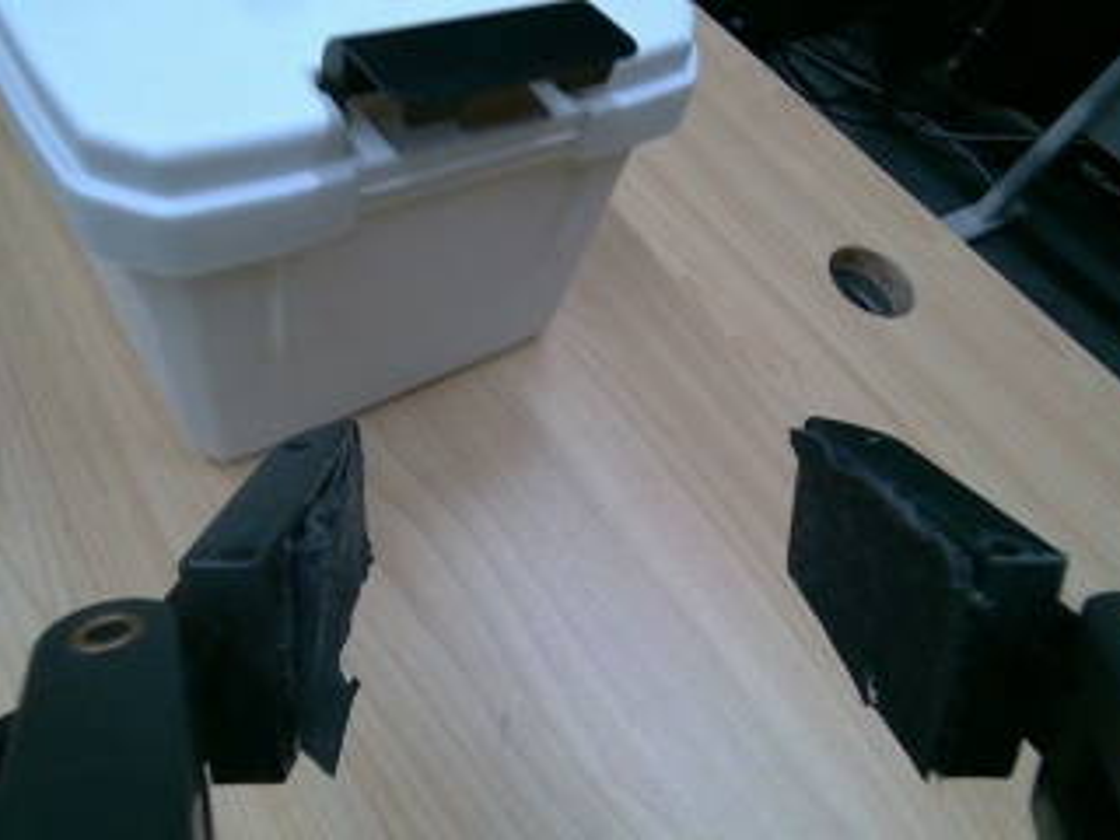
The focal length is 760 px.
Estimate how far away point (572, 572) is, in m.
0.276
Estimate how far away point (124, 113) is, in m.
0.149
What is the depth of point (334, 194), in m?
0.169
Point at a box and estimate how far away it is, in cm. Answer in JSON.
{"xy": [330, 166], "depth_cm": 16.7}
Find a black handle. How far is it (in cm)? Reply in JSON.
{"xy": [446, 61], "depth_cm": 16.0}
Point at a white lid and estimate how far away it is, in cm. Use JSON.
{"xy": [183, 124], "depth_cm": 15.0}
